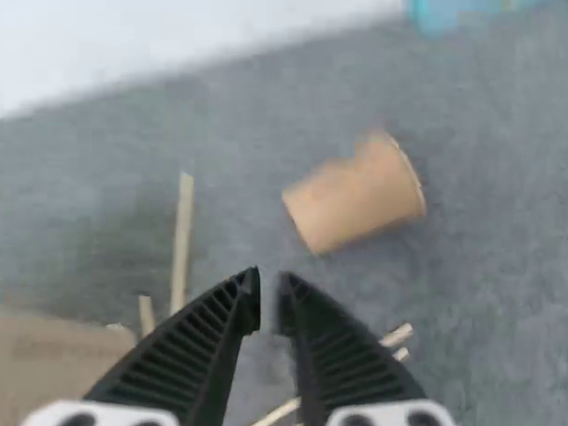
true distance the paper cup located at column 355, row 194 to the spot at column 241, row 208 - 11 cm.
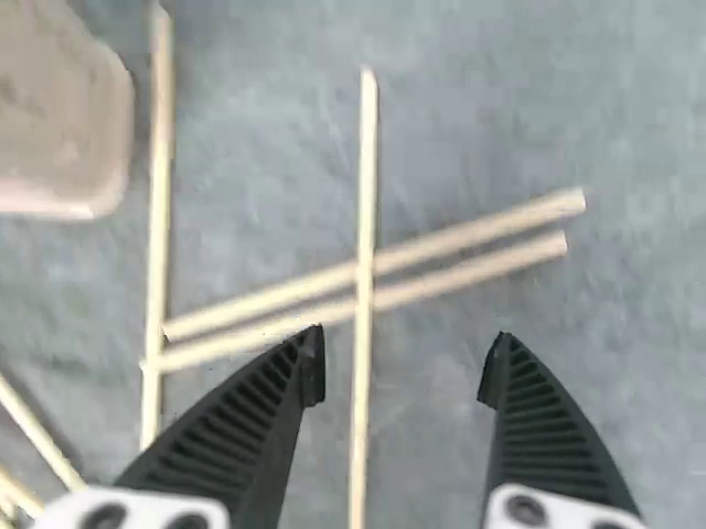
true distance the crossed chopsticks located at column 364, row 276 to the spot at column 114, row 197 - 11 cm.
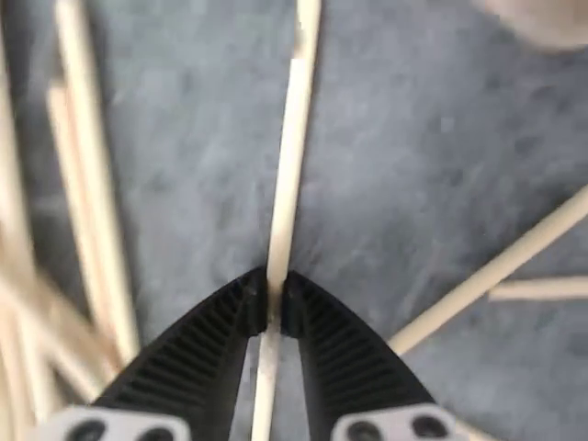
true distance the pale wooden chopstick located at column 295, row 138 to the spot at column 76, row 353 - 9 cm.
